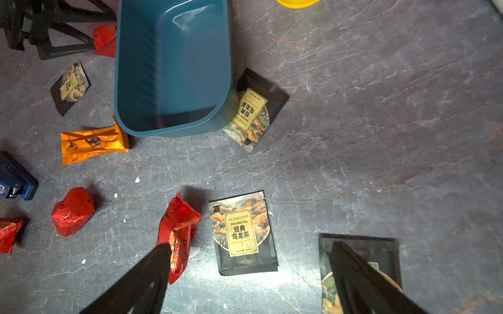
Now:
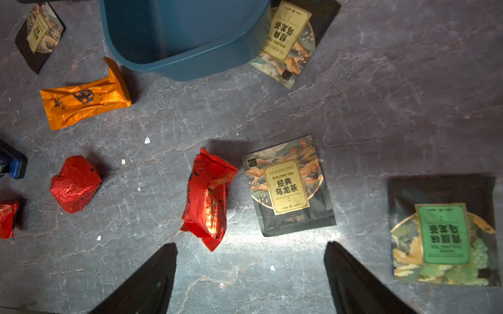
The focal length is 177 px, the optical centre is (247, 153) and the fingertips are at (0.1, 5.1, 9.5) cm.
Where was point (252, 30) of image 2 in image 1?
[222, 111]
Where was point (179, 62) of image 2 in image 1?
[167, 132]
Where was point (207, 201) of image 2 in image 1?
[171, 240]
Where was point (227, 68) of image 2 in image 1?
[205, 132]
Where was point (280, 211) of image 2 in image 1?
[235, 253]
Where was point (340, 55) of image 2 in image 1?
[288, 131]
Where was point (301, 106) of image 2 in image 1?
[257, 167]
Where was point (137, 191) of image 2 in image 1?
[122, 223]
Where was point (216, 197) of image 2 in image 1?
[180, 237]
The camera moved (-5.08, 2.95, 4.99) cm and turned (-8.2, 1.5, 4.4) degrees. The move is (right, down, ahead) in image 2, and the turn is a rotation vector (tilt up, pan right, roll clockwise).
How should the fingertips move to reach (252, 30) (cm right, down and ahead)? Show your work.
Match in image 1: (222, 111)
Lens distortion: small, but non-square pixels can throw off triangulation
Estimated depth ≈ 14.1 cm
Right of the camera ≈ 0.4 cm
Down from the camera ≈ -9.2 cm
From the fingertips = (right, down, depth) - fingertips = (0.4, -9.2, 14.1) - (0.1, 5.1, 9.5) = (0.3, -14.3, 4.6) cm
Between the fingers? no
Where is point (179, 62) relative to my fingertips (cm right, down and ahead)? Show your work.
Match in image 1: (167, 132)
Lens distortion: small, but non-square pixels can throw off triangulation
Estimated depth ≈ 15.1 cm
Right of the camera ≈ -5.9 cm
Down from the camera ≈ -7.3 cm
From the fingertips = (right, down, depth) - fingertips = (-5.9, -7.3, 15.1) - (0.1, 5.1, 9.5) = (-6.0, -12.4, 5.6) cm
Between the fingers? no
